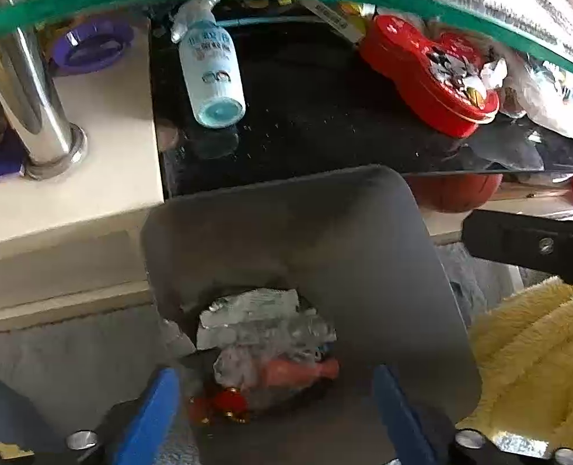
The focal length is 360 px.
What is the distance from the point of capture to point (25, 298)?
0.291 meters

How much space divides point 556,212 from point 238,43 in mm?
700

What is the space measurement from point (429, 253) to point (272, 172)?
0.128 m

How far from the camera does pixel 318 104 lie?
12.06 inches

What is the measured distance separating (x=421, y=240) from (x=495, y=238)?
0.132 meters

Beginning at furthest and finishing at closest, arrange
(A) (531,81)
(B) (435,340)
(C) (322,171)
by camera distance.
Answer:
(A) (531,81)
(C) (322,171)
(B) (435,340)

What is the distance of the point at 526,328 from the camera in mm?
269

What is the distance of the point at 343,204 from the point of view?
0.244 meters

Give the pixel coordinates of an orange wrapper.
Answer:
[301, 372]

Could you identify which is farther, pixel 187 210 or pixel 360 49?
pixel 360 49

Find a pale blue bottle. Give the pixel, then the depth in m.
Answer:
(211, 71), 0.243 m

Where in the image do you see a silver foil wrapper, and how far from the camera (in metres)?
(249,310), 0.405 metres

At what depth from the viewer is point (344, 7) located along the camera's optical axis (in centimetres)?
31.4

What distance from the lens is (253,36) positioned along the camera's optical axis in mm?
330

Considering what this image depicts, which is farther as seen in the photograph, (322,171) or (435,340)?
(322,171)

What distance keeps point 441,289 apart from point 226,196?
6.27 inches

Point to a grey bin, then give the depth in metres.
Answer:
(307,217), 0.234 metres

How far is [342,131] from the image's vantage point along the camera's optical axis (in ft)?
0.978

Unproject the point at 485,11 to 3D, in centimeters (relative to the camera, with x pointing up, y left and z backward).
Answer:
(10.1, -8.6, -11.9)

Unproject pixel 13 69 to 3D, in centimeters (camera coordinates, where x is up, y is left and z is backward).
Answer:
(9.4, 14.4, -13.7)

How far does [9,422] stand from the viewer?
29.2cm

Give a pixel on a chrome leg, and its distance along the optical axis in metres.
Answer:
[39,101], 0.170 metres

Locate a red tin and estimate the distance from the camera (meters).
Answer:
(430, 77), 0.296 meters
